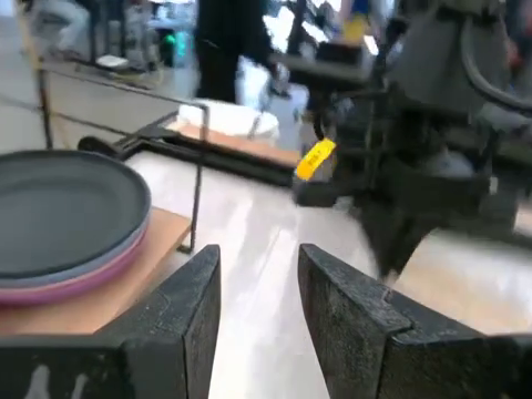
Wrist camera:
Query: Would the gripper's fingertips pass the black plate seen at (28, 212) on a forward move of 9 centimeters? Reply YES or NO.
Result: NO
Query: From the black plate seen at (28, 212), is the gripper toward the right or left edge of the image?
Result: Right
